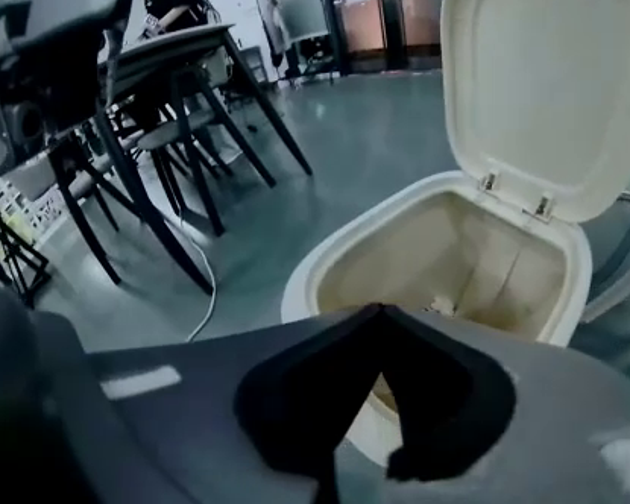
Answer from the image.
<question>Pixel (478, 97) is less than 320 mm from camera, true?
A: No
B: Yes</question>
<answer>B</answer>
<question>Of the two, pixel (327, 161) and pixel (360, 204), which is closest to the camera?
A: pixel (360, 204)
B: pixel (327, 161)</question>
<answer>A</answer>
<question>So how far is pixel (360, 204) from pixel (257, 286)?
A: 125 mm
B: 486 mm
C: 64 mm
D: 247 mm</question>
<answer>B</answer>
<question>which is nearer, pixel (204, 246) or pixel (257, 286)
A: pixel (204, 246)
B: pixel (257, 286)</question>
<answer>B</answer>
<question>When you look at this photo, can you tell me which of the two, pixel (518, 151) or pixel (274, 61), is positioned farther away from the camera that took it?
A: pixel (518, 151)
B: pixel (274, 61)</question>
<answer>B</answer>
